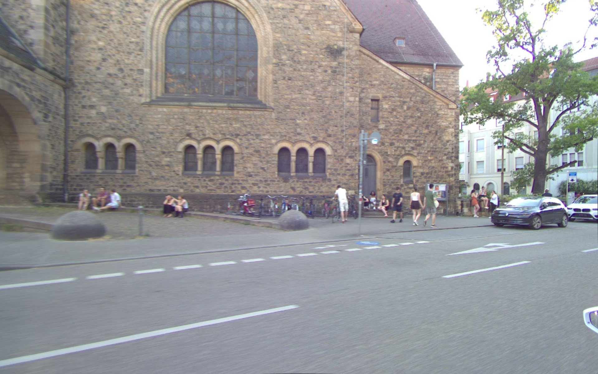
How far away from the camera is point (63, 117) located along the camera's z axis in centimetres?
1634

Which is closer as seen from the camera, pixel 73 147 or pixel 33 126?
pixel 33 126

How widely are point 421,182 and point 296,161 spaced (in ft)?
26.6

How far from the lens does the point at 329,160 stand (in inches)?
703

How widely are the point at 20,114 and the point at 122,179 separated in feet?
16.3

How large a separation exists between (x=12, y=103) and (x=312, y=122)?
46.6 feet

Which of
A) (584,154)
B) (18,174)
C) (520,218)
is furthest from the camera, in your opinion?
(584,154)

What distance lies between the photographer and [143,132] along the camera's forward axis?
16.8m

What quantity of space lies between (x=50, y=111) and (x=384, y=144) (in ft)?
60.1

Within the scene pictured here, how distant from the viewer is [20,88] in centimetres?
1354

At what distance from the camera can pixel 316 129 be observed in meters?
17.8

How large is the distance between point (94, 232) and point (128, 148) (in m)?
9.76

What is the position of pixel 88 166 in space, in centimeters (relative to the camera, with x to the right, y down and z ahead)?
(-1172, -118, 1689)

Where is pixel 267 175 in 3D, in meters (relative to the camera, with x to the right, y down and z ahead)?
(-1.93, -0.72, 17.44)

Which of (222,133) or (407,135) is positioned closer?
(222,133)

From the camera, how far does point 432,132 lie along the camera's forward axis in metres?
19.6

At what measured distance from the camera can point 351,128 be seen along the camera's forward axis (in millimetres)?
17997

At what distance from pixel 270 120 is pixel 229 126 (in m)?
2.36

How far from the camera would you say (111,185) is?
54.6ft

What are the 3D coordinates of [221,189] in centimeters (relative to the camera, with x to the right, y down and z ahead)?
(-447, 1, 1722)

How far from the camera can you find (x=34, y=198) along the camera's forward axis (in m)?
14.6

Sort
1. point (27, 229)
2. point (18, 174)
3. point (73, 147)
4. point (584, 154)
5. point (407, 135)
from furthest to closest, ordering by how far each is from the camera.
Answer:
point (584, 154) > point (407, 135) > point (73, 147) > point (18, 174) > point (27, 229)

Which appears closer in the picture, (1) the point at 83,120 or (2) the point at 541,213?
(2) the point at 541,213
